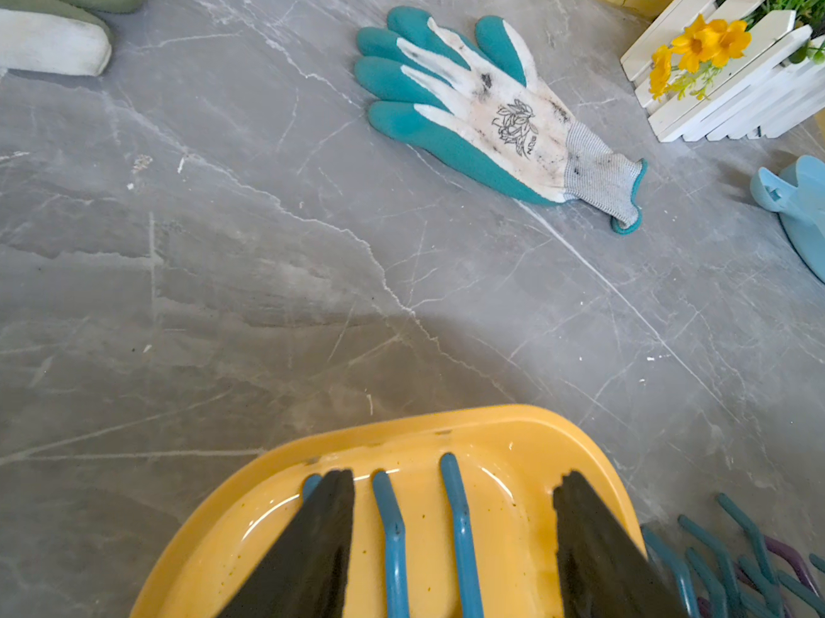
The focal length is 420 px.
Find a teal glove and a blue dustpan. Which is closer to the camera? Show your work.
Teal glove: pixel (466, 103), depth ~ 28.0 cm
Blue dustpan: pixel (802, 192), depth ~ 39.6 cm
Depths: 28.0 < 39.6
Closer: teal glove
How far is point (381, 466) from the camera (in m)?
0.193
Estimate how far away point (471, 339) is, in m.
0.238
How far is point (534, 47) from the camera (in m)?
0.362
